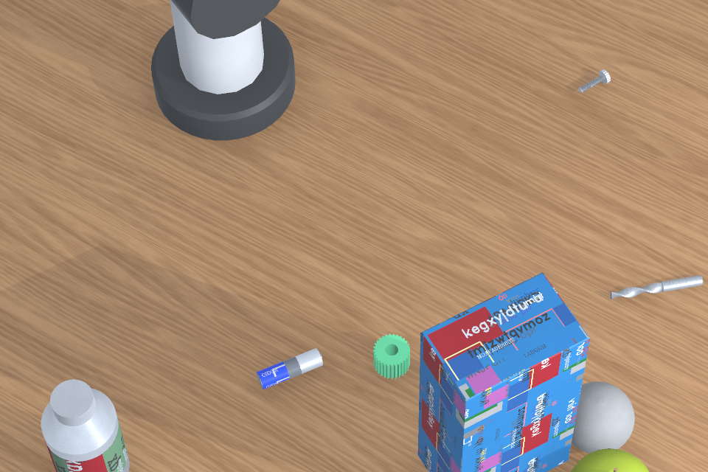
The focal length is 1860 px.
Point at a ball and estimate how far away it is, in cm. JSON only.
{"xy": [602, 417], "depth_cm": 134.2}
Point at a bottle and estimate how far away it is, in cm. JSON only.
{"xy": [83, 431], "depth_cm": 130.0}
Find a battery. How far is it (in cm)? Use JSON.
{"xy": [289, 368], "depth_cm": 141.2}
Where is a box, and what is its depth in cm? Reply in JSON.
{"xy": [501, 383], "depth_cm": 120.9}
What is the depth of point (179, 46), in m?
1.506
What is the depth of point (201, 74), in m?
1.509
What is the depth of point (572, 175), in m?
1.519
